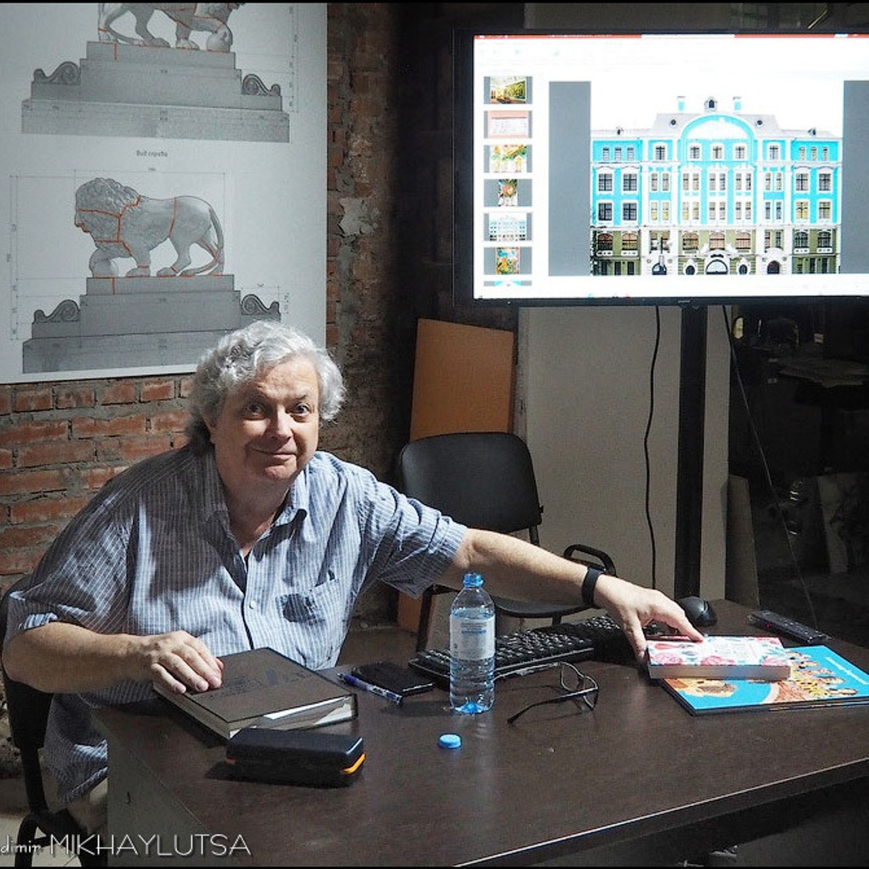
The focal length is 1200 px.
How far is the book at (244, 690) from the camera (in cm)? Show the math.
Opposite edges: (156, 687), (356, 714)
True span ≈ 29.6 cm
Apparent span = sqrt((356 - 156)^2 + (714 - 687)^2) = 202 px
Distance from the camera = focal length * true span / apparent span = 1200 * 29.6 / 202 = 175.8 cm
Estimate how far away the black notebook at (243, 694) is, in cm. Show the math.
Opposite edges: (155, 687), (355, 716)
True span ≈ 29.7 cm
Apparent span = sqrt((355 - 155)^2 + (716 - 687)^2) = 202 px
Distance from the camera = focal length * true span / apparent span = 1200 * 29.7 / 202 = 176.4 cm
